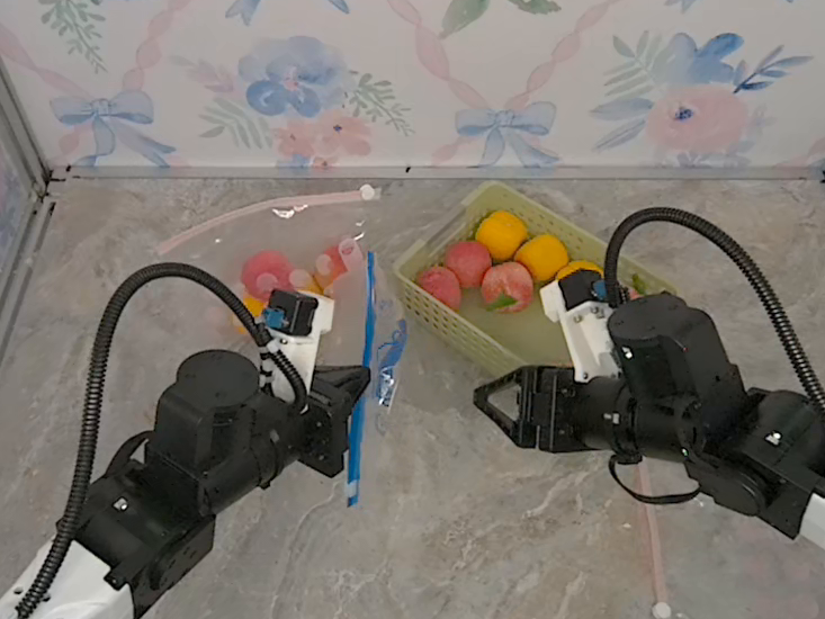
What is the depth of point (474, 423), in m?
0.970
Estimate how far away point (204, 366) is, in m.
0.581
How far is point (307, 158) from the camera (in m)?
1.247
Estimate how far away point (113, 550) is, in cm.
55.0
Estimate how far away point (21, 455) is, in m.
0.950
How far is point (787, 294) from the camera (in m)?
1.095
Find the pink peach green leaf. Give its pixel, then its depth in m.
(501, 283), 1.029 m
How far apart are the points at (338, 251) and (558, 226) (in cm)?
28.7
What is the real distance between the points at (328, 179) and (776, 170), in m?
0.669
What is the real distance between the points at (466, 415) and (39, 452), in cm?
48.8
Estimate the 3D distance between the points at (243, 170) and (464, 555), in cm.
64.7
